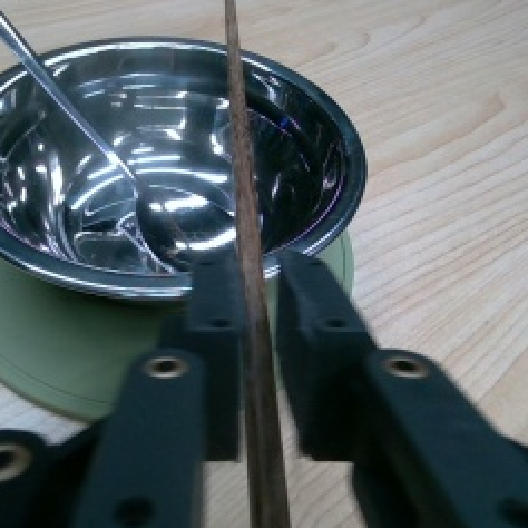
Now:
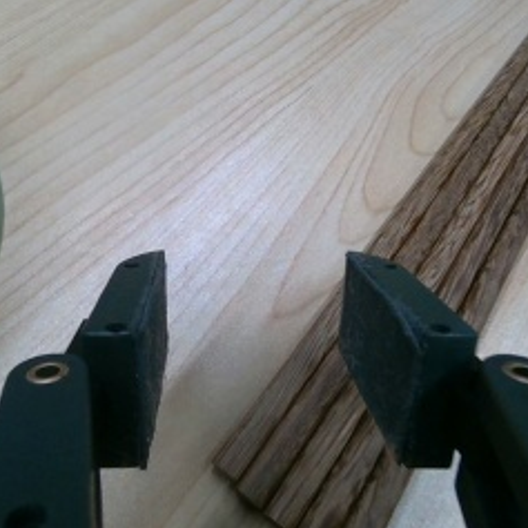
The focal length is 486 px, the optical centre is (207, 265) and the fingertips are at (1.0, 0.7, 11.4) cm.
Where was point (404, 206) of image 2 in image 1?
out of view
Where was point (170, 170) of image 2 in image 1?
[464, 253]
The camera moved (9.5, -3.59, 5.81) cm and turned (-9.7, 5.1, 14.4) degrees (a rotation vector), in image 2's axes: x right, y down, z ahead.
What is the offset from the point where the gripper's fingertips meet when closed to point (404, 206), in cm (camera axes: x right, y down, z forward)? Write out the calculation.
In image 1: out of view, so can't triangulate
Estimated depth ≈ 14.3 cm
Right of the camera = (x - centre x) · depth / focal length = (404 - 207) · 14.3 / 486 = 5.8 cm
Down from the camera = (y - centre y) · depth / focal length = (206 - 265) · 14.3 / 486 = -1.7 cm
Offset = (right, down, depth) - fingertips = (5.8, -1.7, 14.3) - (1.0, 0.7, 11.4) = (4.8, -2.4, 2.9) cm
Between the fingers? no
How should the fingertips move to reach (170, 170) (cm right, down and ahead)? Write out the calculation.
In image 1: (464, 253)
Lens distortion: small
Corrected for the turn = (464, 253) rotated by (9.7, -5.1, -14.4) degrees = (397, 114)
Shift in x = 397 - 170 = 227 px
Pixels from centre = 397 - 207 = 190 px
Depth = (focal length · move right - pixels from centre · move ahead) / shift = (486 · 9.5 - 190 · 5.81) / 227 = (4617 - 1103.9) / 227 = 3513.1 / 227 = 15.5 cm
Right of the camera = (x - centre x) · depth / focal length = (170 - 207) · 15.5 / 486 = -1.2 cm
Down from the camera = (y - centre y) · depth / focal length = (170 - 265) · 15.5 / 486 = -3.0 cm
Offset = (right, down, depth) - fingertips = (-1.2, -3.0, 15.5) - (1.0, 0.7, 11.4) = (-2.2, -3.7, 4.1) cm
Between the fingers? no
